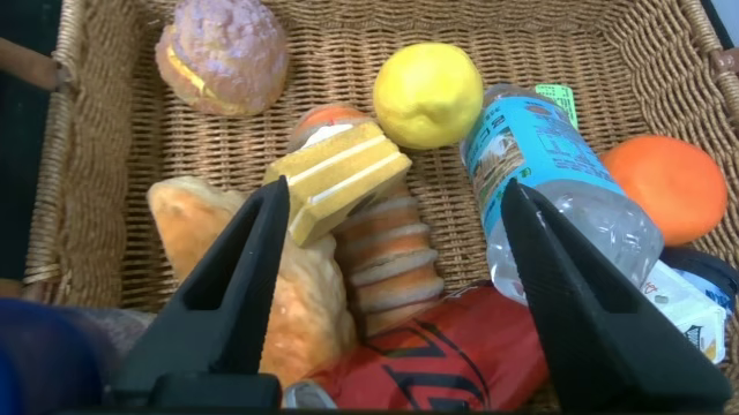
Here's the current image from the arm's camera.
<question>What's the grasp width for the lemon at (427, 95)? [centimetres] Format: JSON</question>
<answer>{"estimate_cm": 6.3}</answer>
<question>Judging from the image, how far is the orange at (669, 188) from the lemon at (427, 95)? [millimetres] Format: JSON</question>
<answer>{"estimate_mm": 156}</answer>
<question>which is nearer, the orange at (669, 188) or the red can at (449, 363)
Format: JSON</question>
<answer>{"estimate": "red can"}</answer>
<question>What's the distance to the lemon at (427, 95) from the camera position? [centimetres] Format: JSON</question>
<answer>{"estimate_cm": 20.3}</answer>
